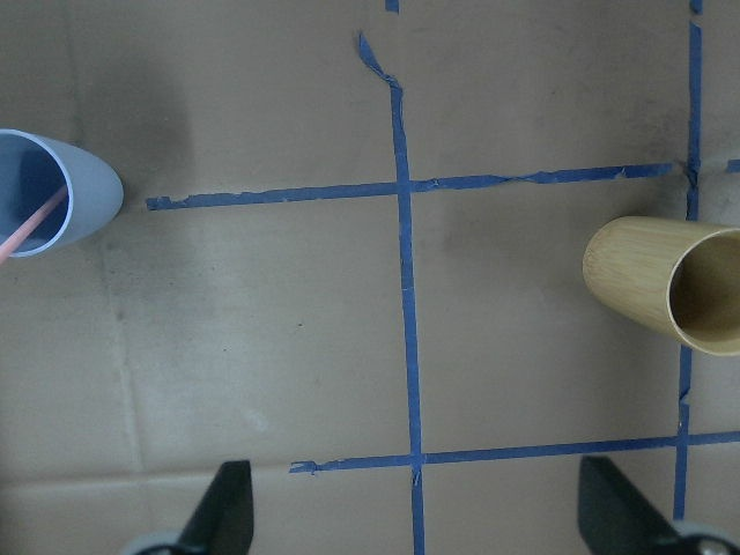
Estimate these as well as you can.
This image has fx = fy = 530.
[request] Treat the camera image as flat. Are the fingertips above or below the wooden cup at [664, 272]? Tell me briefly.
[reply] In the camera image, the fingertips are below the wooden cup at [664, 272].
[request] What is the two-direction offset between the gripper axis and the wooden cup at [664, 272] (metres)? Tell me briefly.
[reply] Move the gripper 0.169m to the right and 0.046m up.
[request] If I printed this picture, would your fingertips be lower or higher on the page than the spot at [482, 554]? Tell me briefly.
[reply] The fingertips are higher in the picture.
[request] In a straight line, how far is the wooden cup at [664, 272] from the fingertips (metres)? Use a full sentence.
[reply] The distance separating the wooden cup at [664, 272] from the fingertips is 0.248m.
